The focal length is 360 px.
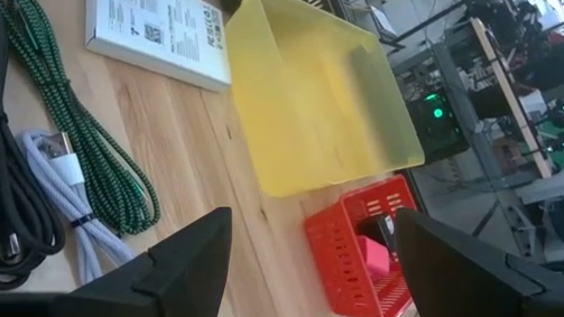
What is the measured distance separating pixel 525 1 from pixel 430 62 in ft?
2.591

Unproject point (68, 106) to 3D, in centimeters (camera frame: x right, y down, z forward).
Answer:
(-12.4, -3.0, 21.0)

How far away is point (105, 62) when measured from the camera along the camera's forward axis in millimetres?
252

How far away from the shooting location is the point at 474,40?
2.626 metres

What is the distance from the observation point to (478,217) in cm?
354.4

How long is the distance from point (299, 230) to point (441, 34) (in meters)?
3.062

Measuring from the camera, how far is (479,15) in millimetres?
2652

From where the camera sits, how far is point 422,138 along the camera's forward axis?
2711mm

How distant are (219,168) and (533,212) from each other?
16.870ft

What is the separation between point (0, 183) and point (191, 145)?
13.3cm

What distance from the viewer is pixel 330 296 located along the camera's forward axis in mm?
334

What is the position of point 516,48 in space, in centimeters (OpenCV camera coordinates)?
(172.7, -81.0, 266.5)

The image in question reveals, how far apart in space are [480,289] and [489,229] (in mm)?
4231

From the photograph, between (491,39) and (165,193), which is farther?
(491,39)

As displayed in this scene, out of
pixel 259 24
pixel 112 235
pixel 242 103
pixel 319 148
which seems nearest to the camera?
pixel 112 235

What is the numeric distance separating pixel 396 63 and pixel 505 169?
3.929 ft

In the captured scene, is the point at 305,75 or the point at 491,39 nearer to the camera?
the point at 305,75

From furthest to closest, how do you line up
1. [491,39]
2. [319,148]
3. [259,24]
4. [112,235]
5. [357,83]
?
[491,39], [357,83], [319,148], [259,24], [112,235]

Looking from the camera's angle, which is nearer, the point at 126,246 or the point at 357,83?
the point at 126,246

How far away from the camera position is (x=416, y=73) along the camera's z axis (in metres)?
2.984

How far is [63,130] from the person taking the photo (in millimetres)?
208

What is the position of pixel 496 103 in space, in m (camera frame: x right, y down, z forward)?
(1.542, -0.396, 2.610)

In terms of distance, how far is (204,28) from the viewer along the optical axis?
314mm
